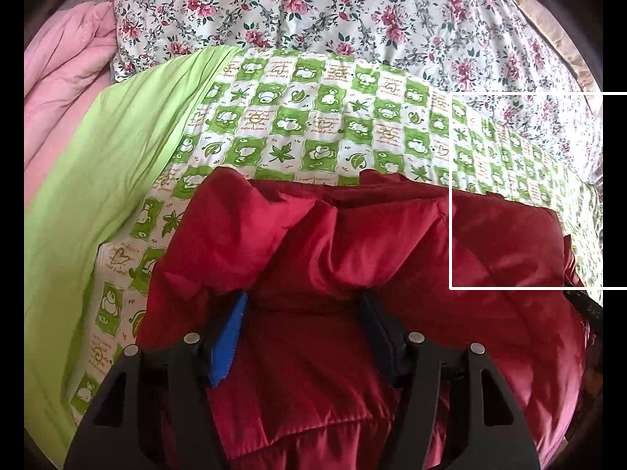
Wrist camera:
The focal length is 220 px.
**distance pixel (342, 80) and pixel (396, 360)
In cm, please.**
31.1 centimetres

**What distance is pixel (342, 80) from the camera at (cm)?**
24.3 centimetres

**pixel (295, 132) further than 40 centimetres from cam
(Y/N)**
N

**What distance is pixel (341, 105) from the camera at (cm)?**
24.6 centimetres

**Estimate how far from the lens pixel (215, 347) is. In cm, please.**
6.8 centimetres

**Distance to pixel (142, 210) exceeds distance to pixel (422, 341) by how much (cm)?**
11.2 centimetres

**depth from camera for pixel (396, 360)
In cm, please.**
6.4 centimetres

